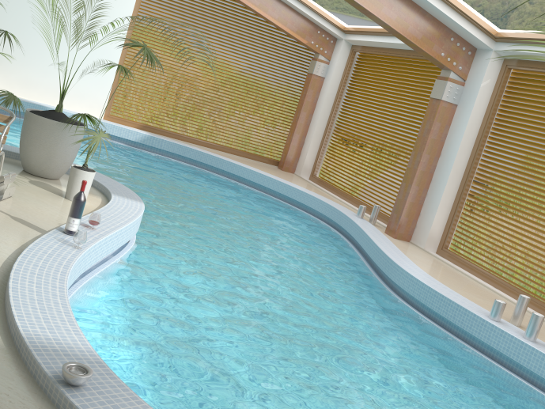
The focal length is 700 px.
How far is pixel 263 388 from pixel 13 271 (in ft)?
5.77

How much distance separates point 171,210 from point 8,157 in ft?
7.22

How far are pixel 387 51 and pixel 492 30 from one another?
11.9 ft

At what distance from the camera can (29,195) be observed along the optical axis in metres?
6.47

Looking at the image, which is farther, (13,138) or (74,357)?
(13,138)

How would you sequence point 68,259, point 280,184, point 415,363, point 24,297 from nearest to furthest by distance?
point 24,297 → point 68,259 → point 415,363 → point 280,184

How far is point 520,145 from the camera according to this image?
9887 mm

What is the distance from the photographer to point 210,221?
9118 mm

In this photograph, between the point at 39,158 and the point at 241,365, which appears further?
the point at 39,158

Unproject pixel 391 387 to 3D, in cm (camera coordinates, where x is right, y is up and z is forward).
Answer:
(88, -137, 539)

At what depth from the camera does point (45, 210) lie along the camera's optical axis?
20.1 ft

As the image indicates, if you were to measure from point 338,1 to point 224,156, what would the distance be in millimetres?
7818

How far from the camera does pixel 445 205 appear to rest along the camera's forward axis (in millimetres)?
10541

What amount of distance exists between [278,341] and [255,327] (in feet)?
0.82

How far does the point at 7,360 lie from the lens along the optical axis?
10.9 ft

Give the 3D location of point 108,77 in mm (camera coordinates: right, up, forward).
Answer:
(-3321, 2583, 13966)

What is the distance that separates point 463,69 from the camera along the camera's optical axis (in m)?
10.5

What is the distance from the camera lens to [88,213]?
6.47m

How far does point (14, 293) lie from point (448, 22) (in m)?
7.91

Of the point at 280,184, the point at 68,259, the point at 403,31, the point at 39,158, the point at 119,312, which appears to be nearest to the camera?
the point at 68,259

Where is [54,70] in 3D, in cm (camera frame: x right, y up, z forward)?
(-433, 265, 1358)

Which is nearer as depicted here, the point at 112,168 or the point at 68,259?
the point at 68,259

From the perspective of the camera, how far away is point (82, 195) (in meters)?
5.31
